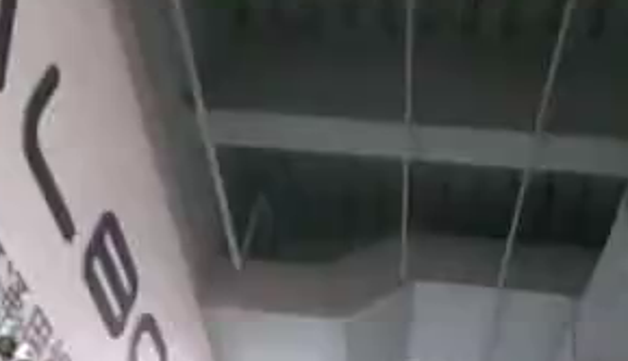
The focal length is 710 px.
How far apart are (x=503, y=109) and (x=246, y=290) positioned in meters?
0.48

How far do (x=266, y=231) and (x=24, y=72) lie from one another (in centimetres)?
65.4

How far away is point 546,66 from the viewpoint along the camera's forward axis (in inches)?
37.58

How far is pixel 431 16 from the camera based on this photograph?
978mm

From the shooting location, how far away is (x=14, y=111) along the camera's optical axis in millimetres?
576

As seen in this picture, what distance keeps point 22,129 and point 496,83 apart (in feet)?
1.99

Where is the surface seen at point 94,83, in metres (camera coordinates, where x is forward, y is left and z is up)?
(0.715, 0.227, 0.099)

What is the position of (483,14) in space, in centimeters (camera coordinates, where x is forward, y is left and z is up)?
(96.5, -21.8, 21.5)

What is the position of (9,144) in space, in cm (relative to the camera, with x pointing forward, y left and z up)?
(57.3, 25.6, 3.0)

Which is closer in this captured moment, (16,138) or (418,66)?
(16,138)

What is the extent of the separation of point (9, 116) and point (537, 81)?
0.66m

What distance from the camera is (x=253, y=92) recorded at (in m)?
0.98

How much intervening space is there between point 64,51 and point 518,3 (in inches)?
22.86

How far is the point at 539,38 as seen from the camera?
3.194 feet

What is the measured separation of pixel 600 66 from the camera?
0.94 meters

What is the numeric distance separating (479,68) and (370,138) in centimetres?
16.9

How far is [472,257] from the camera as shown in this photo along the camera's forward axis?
1.15m

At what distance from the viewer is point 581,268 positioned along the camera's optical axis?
109.6 cm

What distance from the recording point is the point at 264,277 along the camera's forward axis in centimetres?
115.3
